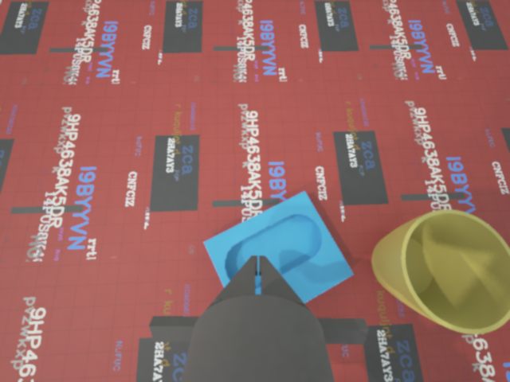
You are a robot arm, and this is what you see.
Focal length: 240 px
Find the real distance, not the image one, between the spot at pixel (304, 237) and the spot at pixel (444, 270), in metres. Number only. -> 0.102
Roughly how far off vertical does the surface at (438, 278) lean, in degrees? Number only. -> 15
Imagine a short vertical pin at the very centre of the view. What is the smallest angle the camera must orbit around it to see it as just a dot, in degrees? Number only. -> 16
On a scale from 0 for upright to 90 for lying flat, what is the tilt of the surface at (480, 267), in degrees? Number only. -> 10
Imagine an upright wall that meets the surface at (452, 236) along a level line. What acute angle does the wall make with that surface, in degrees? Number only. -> 11
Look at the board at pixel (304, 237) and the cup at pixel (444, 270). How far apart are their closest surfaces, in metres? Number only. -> 0.017
